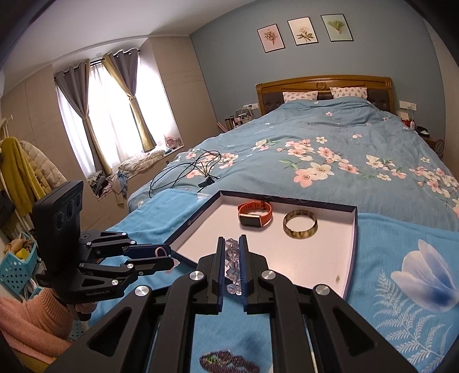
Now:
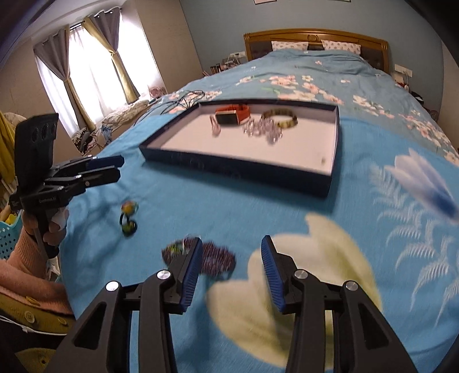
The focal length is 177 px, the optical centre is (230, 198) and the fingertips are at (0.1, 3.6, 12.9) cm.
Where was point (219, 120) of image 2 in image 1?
[243, 221]
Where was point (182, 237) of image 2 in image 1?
[216, 350]
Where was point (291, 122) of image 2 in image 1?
[312, 229]
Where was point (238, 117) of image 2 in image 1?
[261, 221]
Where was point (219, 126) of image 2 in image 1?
[242, 227]
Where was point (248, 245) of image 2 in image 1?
[270, 360]
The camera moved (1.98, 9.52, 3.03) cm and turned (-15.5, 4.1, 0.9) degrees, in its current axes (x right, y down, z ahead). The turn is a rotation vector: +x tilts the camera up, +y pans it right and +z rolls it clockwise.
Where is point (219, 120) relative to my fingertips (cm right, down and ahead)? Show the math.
Same point in image 1: (243, 221)
Lens distortion: too large to triangulate
Estimated depth ~ 29.8 cm
Right of the camera ~ -1.9 cm
Down from the camera ~ -14.3 cm
From the fingertips = (right, down, depth) - fingertips = (-1.9, -14.3, 29.8) - (0.1, 3.6, 12.9) = (-2.0, -17.9, 16.9) cm
If I closed now, would that point be between the fingertips? no
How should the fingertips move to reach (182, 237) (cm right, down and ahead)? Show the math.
Same point in image 1: (216, 350)
Lens distortion: too large to triangulate
Estimated depth ~ 16.5 cm
Right of the camera ~ -4.7 cm
Down from the camera ~ 3.7 cm
From the fingertips = (right, down, depth) - fingertips = (-4.7, 3.7, 16.5) - (0.1, 3.6, 12.9) = (-4.8, 0.1, 3.6) cm
If I closed now, would that point be between the fingertips? no
